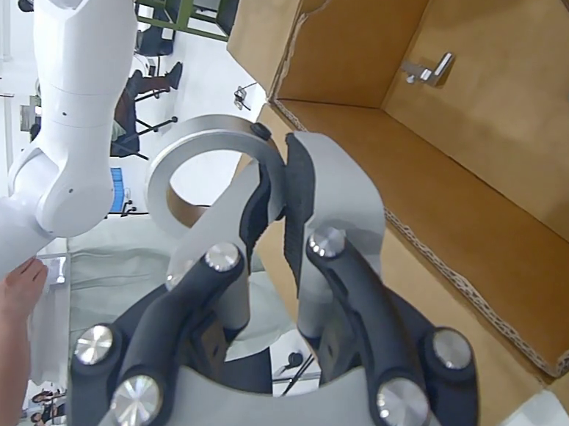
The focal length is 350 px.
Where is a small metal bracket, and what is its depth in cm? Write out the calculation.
Pixel: (418, 72)
Edge pixels: (407, 76), (449, 68)
Size in pixels = √((449 − 407)² + (76 − 68)²) = 43 px
Physical size ≈ 4.3 cm
Depth = focal length × physical size / size in pixels = 350 × 4.3 / 43 = 35.0 cm
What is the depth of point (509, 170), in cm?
30.4
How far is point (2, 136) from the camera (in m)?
5.24
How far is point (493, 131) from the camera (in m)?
0.32
